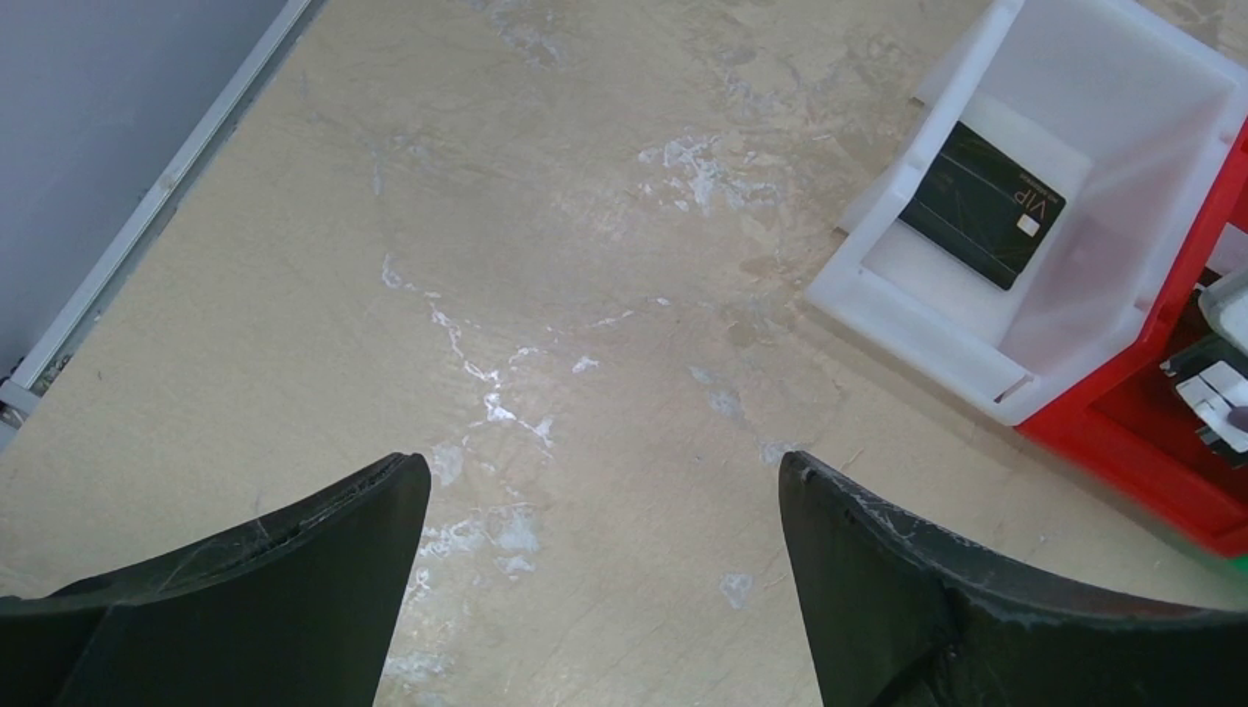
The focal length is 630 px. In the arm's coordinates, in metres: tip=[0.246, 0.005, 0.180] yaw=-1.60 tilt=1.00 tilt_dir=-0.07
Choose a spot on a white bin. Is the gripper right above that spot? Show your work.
White bin: pixel (1089, 89)
Going straight down, the gripper lands at: (592, 466)
Error right in the picture ≈ 0.252 m
Error up in the picture ≈ 0.191 m
Picture right, in the arm's axes = (cos(yaw), sin(yaw)) = (cos(-1.60), sin(-1.60)) = (-0.029, -1.000)
Picture up, in the arm's axes = (-sin(yaw), cos(yaw)) = (1.000, -0.029)
Move = error right * picture right + error up * picture up = 0.252 * (-0.029, -1.000) + 0.191 * (1.000, -0.029) = (0.184, -0.258) m
Goal = tip + move = (0.246, 0.005) + (0.184, -0.258) = (0.430, -0.253) m
Distance to move = sqrt(0.184^2 + (-0.258)^2) = 0.317 m
Lined up (within 0.02 m)? 0.317 >= 0.02, so no
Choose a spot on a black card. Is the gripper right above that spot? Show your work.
Black card: pixel (985, 209)
Going straight down, the gripper lands at: (592, 466)
Error right in the picture ≈ 0.209 m
Error up in the picture ≈ 0.136 m
Picture right, in the arm's axes = (cos(yaw), sin(yaw)) = (cos(-1.60), sin(-1.60)) = (-0.029, -1.000)
Picture up, in the arm's axes = (-sin(yaw), cos(yaw)) = (1.000, -0.029)
Move = error right * picture right + error up * picture up = 0.209 * (-0.029, -1.000) + 0.136 * (1.000, -0.029) = (0.130, -0.213) m
Goal = tip + move = (0.246, 0.005) + (0.130, -0.213) = (0.376, -0.208) m
Distance to move = sqrt(0.130^2 + (-0.213)^2) = 0.250 m
Lined up (within 0.02 m)? 0.250 >= 0.02, so no
